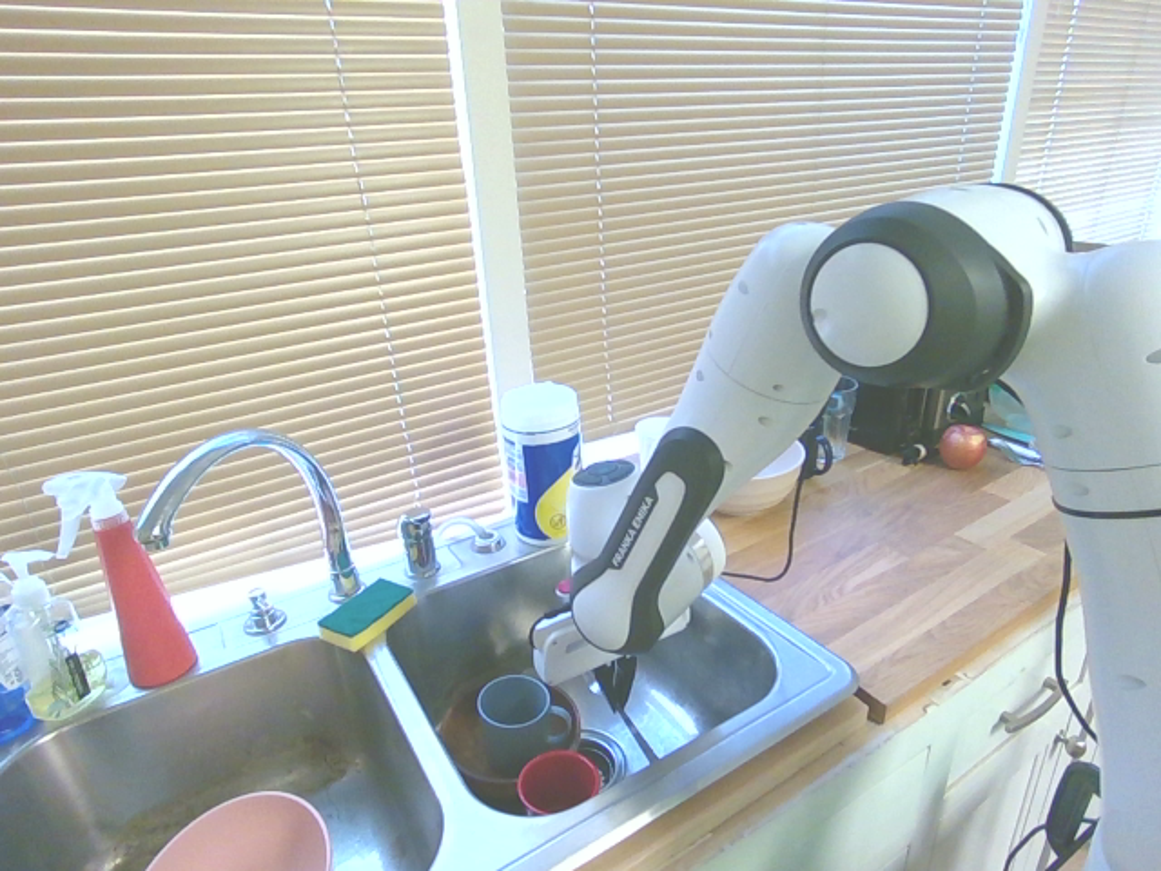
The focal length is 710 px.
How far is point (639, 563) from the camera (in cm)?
61.2
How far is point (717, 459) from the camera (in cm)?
55.3
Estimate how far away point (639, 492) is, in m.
0.59
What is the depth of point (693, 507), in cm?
56.7
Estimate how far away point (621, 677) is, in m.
0.88
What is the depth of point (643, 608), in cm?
62.6
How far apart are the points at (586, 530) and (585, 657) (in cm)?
17.9
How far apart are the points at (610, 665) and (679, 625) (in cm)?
9.8
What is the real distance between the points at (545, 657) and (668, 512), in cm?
30.9
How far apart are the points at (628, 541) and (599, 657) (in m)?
0.28
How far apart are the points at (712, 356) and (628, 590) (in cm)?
21.9
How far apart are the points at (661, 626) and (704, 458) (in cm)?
18.5
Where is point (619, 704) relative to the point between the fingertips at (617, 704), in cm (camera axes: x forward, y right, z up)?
-1.5, 0.2, 0.6
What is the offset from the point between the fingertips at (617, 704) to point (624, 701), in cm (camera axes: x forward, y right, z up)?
-1.3, 0.9, 0.9
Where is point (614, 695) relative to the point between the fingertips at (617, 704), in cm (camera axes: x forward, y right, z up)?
-2.6, -0.6, 2.1
